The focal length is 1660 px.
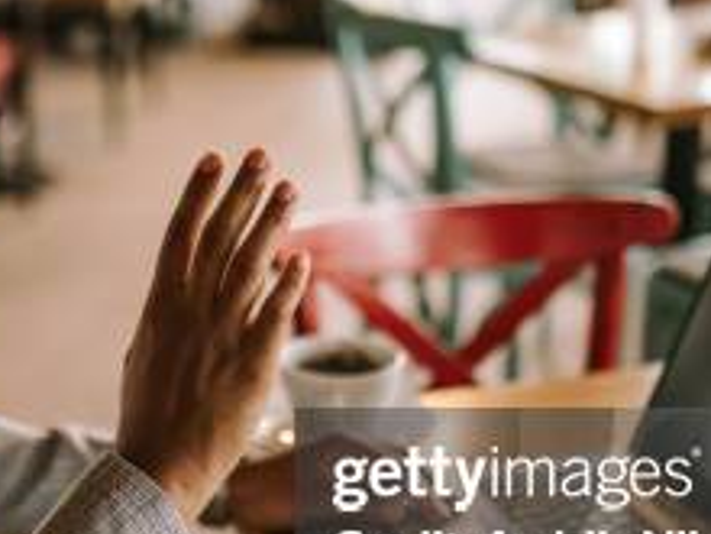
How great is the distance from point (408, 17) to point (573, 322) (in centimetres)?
114

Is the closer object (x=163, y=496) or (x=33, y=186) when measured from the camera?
(x=163, y=496)

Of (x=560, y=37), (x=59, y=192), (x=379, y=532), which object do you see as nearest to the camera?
(x=379, y=532)

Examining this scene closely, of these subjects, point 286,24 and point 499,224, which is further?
point 286,24

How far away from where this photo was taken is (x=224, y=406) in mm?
1084

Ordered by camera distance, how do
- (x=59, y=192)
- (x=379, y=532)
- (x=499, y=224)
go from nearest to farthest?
(x=379, y=532) → (x=499, y=224) → (x=59, y=192)

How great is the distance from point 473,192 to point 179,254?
2.57m

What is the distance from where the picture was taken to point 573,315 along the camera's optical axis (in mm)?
4119

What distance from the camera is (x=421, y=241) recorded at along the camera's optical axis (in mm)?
2160

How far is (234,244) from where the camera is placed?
1.08 metres

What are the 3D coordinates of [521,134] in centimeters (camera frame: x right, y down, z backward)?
(54, -44, -566)

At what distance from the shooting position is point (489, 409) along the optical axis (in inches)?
64.9

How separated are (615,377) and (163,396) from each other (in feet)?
2.50

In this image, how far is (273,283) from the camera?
43.4 inches

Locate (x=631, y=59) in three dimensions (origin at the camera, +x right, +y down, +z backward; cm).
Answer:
(55, -41, -345)

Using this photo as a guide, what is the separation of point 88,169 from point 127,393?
430 cm

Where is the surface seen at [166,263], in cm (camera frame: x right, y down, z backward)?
(-12, 0, -109)

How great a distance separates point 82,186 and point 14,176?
22 cm

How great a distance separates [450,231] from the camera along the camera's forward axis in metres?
2.17

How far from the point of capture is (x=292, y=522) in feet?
4.65

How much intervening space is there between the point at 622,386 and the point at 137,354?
73cm

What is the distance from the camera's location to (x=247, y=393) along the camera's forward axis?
1.09 meters

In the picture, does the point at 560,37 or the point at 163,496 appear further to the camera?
the point at 560,37
